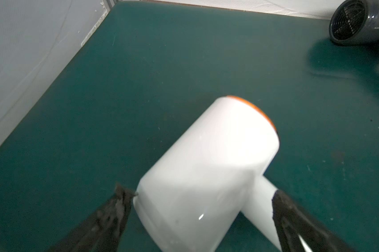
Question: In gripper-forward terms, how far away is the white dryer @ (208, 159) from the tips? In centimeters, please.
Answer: 1.5 centimeters

